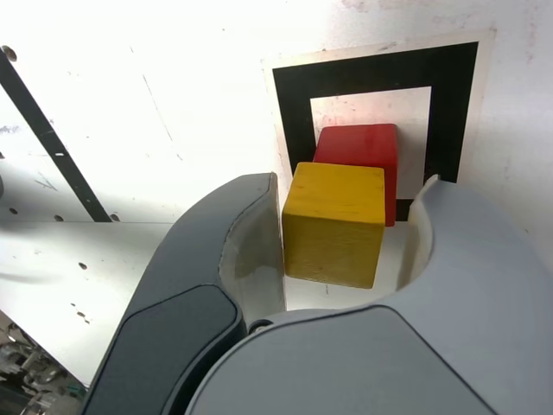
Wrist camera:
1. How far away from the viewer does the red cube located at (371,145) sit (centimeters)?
The estimated depth of the red cube located at (371,145) from the camera is 16.9 centimeters.
